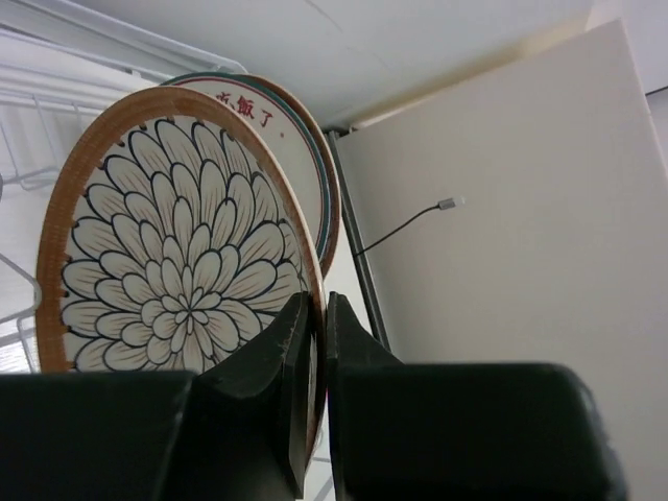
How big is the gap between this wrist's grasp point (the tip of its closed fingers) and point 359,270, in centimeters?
85.2

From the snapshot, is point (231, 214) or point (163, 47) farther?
point (163, 47)

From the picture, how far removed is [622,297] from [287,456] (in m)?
0.897

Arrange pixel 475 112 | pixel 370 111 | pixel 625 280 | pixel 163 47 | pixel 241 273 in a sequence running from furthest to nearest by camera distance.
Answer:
1. pixel 370 111
2. pixel 475 112
3. pixel 625 280
4. pixel 163 47
5. pixel 241 273

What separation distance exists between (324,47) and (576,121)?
511 mm

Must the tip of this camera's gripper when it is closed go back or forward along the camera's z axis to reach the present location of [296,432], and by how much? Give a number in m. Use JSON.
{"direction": "back", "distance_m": 0.062}

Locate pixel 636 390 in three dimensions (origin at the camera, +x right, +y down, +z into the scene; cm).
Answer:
(57.2, 26.9, 77.6)

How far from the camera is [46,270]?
216mm

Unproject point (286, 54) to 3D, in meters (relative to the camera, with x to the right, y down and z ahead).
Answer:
(-0.079, -0.299, 0.622)

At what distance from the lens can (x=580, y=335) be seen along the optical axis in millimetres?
810

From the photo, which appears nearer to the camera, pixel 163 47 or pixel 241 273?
pixel 241 273

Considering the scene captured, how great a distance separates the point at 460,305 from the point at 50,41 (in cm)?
82.5

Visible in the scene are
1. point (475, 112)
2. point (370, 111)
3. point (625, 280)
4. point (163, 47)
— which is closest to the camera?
point (163, 47)

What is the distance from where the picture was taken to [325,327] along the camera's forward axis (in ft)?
0.432

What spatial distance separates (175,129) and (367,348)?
16.4cm

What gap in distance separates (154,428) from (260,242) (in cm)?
16.0

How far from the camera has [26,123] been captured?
1.043ft

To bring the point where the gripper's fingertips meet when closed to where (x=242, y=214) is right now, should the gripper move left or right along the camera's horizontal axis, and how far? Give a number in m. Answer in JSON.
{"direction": "left", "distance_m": 0.038}

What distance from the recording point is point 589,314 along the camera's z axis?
2.626 ft

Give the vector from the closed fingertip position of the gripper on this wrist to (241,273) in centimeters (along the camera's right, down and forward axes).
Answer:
(-3.9, -0.8, 4.5)

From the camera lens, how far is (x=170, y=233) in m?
0.214

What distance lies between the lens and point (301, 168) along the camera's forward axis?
0.284m

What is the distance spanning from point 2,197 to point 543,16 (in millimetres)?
843

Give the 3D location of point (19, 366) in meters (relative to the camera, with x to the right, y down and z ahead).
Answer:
(-0.216, 0.079, 0.275)

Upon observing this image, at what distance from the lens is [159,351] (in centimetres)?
21.2

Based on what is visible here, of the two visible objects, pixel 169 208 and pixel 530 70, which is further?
pixel 530 70

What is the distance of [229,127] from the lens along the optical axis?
0.601 feet
